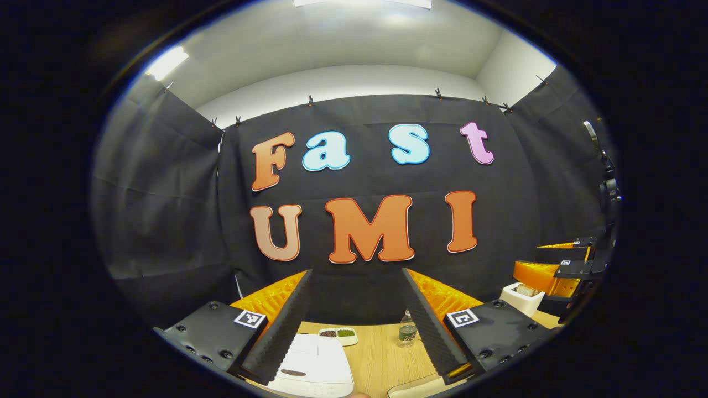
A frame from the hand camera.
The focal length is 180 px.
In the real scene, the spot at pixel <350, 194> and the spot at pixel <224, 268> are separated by 84.8 cm, point to point.
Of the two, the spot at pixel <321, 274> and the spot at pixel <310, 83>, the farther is the spot at pixel <310, 83>.
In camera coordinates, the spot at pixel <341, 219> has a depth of 70.4 cm.
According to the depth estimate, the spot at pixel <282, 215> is 77.0 cm from the camera.
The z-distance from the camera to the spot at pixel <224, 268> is 72.7 cm.
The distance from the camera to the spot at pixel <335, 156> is 76.4 cm.
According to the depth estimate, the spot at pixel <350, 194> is 71.7 cm from the camera.
